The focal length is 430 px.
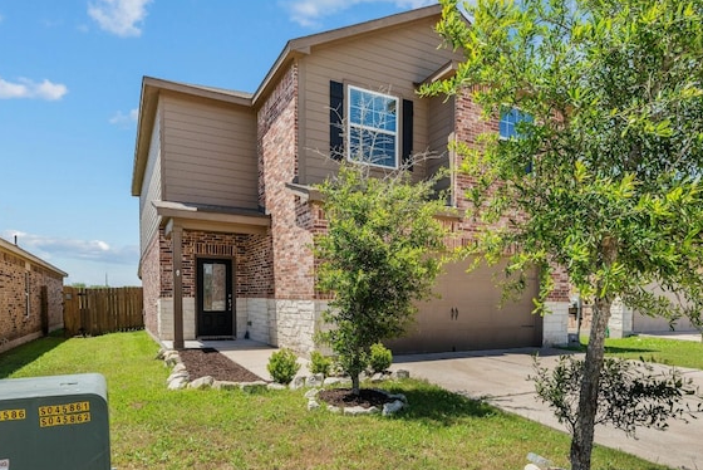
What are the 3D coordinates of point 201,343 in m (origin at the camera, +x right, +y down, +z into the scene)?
(-4.14, 3.01, 11.94)

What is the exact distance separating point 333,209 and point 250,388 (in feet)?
10.0

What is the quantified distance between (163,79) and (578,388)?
12.1 meters

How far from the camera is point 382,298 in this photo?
605cm

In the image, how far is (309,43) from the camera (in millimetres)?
9866

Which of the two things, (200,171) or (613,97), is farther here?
(200,171)

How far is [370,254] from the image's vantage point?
591 cm

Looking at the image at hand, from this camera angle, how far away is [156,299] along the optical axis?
13076mm

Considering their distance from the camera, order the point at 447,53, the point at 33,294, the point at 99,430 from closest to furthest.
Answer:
the point at 99,430
the point at 447,53
the point at 33,294

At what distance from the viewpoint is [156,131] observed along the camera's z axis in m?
13.6

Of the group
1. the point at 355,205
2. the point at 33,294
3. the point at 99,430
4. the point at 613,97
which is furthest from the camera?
the point at 33,294

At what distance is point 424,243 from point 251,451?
11.3 ft

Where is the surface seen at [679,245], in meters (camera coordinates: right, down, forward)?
(1.88, 0.06, 2.45)

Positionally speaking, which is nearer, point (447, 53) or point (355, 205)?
point (355, 205)

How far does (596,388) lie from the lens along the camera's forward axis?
325 centimetres

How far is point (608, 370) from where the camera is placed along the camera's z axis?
11.4 ft

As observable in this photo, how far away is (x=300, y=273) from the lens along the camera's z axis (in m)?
9.61

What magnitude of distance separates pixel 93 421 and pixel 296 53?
9042 millimetres

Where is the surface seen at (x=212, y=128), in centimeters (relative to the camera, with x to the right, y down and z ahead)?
(-402, -307, 1271)

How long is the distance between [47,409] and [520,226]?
10.5 feet

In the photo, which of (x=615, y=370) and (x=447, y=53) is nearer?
(x=615, y=370)

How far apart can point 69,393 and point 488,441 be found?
404cm

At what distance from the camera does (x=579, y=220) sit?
257 cm
